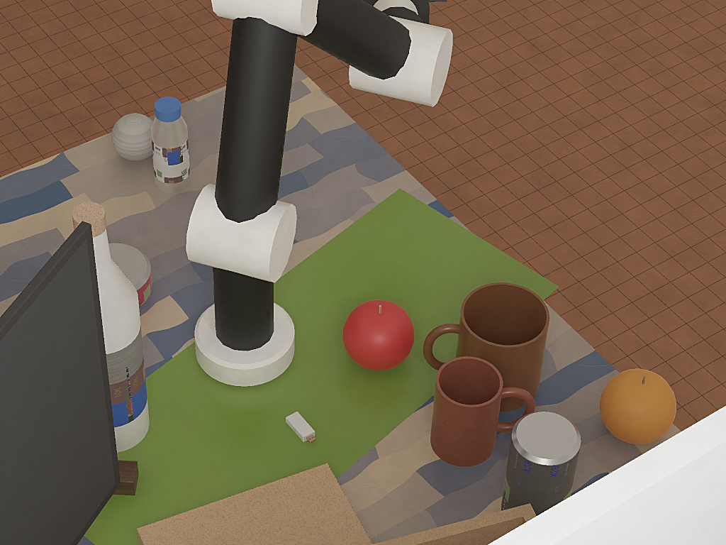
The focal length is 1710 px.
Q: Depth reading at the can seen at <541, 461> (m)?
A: around 1.60 metres
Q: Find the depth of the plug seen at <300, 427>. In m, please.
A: around 1.77 metres
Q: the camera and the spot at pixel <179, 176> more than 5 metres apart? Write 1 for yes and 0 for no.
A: 0
